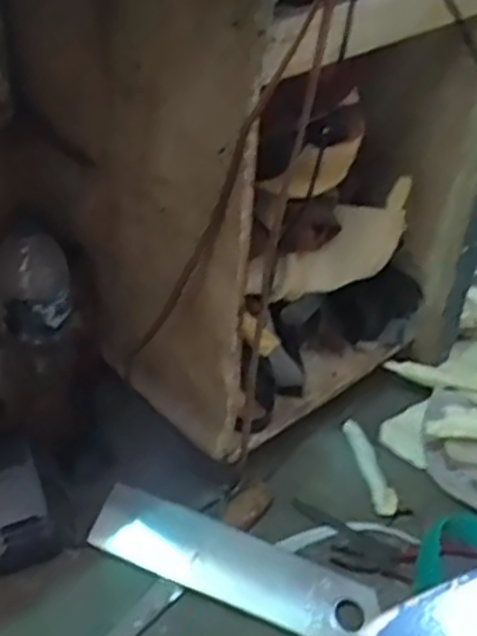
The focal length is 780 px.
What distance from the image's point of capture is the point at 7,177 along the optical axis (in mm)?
974

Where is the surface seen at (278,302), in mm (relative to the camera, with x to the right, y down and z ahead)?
(47, -19, 926)

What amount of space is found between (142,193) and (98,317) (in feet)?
0.753

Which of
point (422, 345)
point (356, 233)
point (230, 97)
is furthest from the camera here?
point (422, 345)

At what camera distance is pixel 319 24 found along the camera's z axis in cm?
60.4

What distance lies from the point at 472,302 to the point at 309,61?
0.629 metres

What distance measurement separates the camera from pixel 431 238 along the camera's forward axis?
997 mm

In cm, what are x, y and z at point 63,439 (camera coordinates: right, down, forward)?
(-21.0, 14.5, 94.5)

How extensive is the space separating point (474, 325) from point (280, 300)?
41.7 centimetres

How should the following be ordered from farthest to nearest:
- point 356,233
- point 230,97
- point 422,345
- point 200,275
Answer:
point 422,345 > point 356,233 > point 200,275 > point 230,97

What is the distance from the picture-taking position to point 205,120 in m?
0.667

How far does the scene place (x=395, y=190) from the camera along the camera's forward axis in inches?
35.06

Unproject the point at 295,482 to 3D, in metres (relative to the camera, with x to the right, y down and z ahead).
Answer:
(0.066, 0.193, 0.946)

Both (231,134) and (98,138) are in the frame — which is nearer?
(231,134)

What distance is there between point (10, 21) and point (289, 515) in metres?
0.638

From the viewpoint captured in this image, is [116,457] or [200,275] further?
[116,457]

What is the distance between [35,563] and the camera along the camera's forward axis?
2.771ft

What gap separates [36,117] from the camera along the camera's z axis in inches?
35.06

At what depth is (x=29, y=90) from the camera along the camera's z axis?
88.1cm

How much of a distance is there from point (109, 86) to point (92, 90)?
0.034m

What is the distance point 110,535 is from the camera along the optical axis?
857 mm

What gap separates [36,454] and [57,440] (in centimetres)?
5.4
